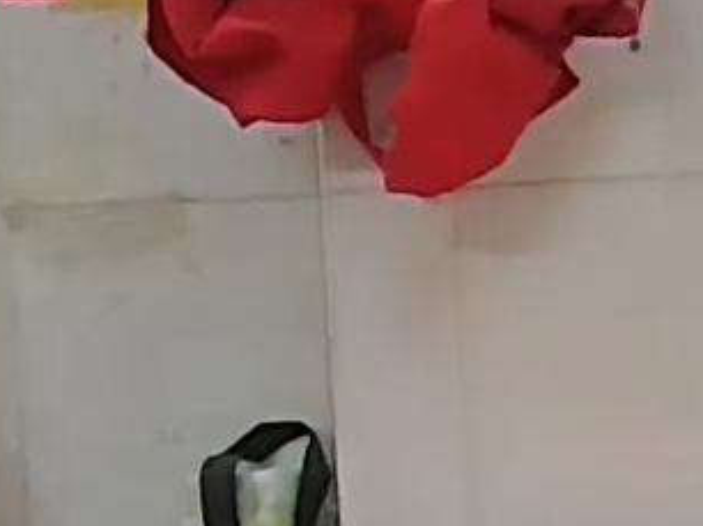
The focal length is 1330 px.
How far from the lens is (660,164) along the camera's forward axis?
34.82 inches

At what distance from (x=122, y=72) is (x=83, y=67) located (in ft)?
0.10

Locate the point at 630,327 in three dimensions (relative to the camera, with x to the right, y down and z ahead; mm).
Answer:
(188, 43, 888)

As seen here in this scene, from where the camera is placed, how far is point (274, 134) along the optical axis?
1.01 m

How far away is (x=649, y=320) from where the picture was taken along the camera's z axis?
2.913ft

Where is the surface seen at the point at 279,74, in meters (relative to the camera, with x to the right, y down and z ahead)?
(-0.041, -0.107, 0.772)

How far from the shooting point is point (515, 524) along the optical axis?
869mm

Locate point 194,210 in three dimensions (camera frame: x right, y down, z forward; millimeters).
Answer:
(-119, -39, 1016)

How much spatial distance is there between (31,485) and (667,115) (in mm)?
555

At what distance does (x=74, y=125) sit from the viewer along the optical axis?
39.24 inches

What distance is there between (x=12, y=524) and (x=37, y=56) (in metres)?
0.36

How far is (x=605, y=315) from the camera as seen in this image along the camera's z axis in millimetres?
888

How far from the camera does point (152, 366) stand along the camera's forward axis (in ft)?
3.38

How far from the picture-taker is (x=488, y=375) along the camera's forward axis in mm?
877

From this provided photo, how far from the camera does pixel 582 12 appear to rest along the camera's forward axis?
0.76 metres

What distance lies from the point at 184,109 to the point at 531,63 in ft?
1.11

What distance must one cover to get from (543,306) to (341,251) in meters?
0.14

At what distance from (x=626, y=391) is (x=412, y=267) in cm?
16.9
